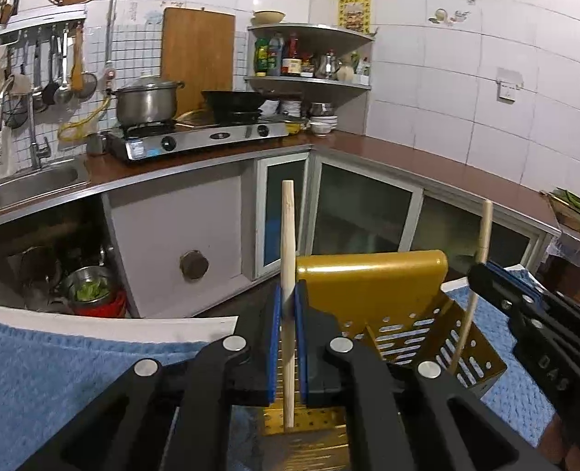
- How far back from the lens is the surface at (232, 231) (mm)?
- 1196mm
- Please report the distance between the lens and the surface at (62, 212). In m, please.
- 0.659m
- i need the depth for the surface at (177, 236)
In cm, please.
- 98.9cm
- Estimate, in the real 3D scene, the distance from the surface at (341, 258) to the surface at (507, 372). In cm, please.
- 29.7cm
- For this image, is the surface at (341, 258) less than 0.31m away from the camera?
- yes
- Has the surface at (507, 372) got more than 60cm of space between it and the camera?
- no
